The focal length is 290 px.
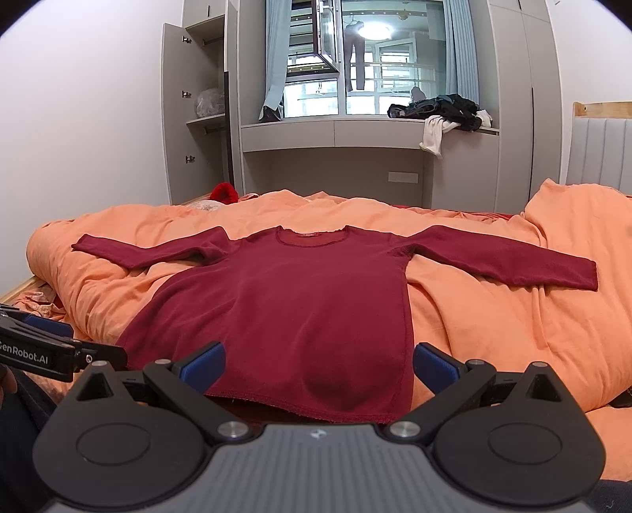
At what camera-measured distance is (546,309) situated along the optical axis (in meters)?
0.391

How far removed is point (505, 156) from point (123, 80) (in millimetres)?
2603

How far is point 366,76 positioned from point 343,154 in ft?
3.236

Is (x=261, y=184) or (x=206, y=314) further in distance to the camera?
(x=261, y=184)

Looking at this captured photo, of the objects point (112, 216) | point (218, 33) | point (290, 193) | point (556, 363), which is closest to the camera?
point (556, 363)

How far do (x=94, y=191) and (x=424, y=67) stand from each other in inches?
117.06

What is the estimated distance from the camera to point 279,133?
75.02 inches

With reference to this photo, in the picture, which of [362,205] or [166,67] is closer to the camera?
[362,205]

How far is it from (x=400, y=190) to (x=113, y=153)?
7.307 feet

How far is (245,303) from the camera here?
1.213 ft

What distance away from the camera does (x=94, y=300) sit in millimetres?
430

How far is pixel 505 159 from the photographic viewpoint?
5.304 feet

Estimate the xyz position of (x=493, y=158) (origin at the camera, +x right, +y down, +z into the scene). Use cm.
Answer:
(119.0, -77.8, 164.2)

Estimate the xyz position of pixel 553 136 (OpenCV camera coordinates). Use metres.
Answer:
(1.664, -0.964, 1.407)

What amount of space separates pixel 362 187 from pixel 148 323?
2339 mm

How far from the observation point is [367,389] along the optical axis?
0.280 m

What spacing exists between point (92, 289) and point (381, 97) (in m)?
2.890

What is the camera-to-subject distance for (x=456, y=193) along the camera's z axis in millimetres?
1827

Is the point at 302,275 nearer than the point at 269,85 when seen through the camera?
Yes

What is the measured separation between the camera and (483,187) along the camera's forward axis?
174.8cm

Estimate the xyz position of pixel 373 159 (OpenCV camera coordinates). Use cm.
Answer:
(45.9, -96.0, 233.9)

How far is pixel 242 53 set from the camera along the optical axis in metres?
1.665

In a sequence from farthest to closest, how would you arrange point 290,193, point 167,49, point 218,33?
point 218,33
point 167,49
point 290,193
